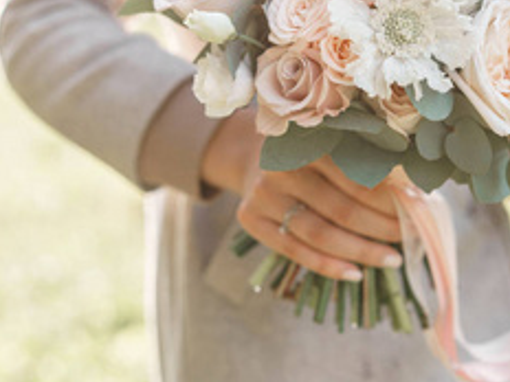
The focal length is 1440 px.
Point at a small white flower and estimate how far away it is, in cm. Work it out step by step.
Pixel: (401, 34)
Edge pixels: (330, 5), (467, 58)
Apparent size = sqrt((467 - 330)**2 + (58 - 5)**2) = 147 px
Real size ~ 7.8 cm
Distance = focal length * real size / apparent size = 1440 * 7.8 / 147 = 76.4 cm
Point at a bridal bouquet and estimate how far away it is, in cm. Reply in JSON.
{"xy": [420, 14], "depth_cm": 77.0}
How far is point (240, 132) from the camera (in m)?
0.952
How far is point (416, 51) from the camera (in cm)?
76.7
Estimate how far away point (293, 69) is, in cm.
80.3
